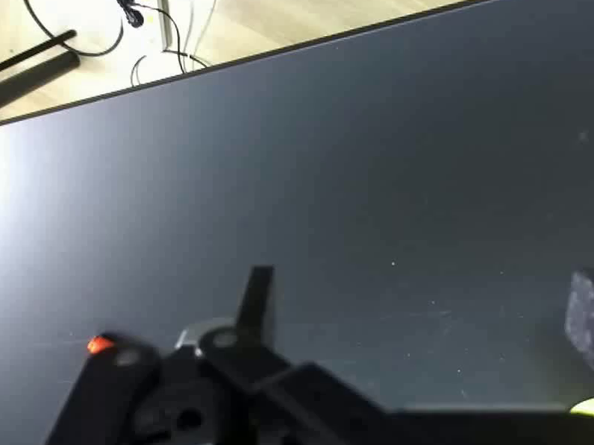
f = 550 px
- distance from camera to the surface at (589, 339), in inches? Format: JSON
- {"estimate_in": 5.7}
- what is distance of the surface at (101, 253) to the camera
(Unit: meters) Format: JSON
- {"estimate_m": 0.543}
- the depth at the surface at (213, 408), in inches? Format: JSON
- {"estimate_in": 4.6}
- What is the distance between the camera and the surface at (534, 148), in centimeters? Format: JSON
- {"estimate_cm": 44.1}
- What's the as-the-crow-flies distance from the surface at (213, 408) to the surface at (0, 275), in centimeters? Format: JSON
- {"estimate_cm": 53.7}
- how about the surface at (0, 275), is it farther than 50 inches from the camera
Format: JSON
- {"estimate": false}
